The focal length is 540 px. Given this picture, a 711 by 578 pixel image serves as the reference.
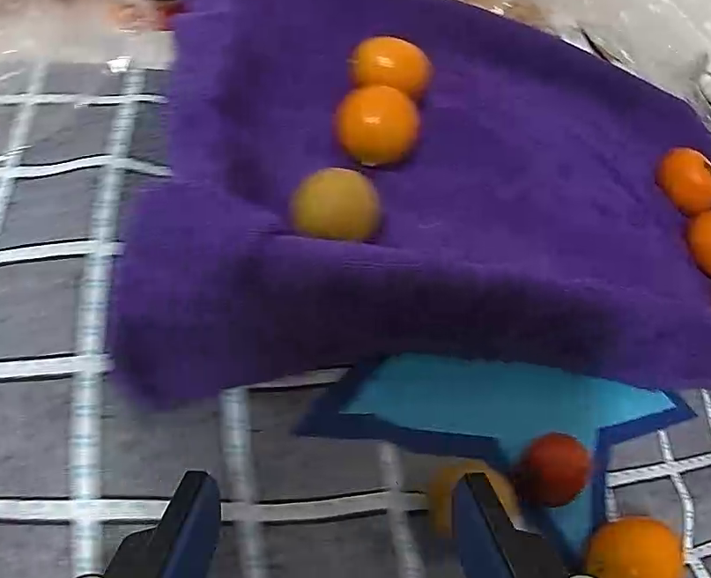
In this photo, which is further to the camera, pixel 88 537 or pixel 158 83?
pixel 158 83

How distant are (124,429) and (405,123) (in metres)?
0.147

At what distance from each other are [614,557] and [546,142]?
21.6cm

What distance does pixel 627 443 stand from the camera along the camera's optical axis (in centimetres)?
18.5

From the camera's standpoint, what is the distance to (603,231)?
9.77 inches

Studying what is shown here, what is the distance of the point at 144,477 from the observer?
0.124 m

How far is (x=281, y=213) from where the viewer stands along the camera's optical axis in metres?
0.180

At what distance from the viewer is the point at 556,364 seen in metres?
0.184

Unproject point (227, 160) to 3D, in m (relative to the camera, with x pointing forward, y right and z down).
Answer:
(0.150, -0.036, -0.037)

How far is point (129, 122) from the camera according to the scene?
0.621 feet

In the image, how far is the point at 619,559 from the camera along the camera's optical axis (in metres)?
0.136

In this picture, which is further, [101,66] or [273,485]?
[101,66]

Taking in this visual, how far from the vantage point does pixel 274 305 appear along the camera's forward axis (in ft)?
0.434

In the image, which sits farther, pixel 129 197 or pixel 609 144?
pixel 609 144

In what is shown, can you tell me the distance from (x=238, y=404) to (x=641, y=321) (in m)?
0.140

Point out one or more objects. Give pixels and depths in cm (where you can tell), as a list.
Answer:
- red fruit (557, 467): 15.1 cm
- yellow-green fruit (447, 493)
- orange (636, 559): 13.3 cm

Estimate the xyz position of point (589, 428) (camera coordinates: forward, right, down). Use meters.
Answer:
(0.183, 0.087, 0.050)

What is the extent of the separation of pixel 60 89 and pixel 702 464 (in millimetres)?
315
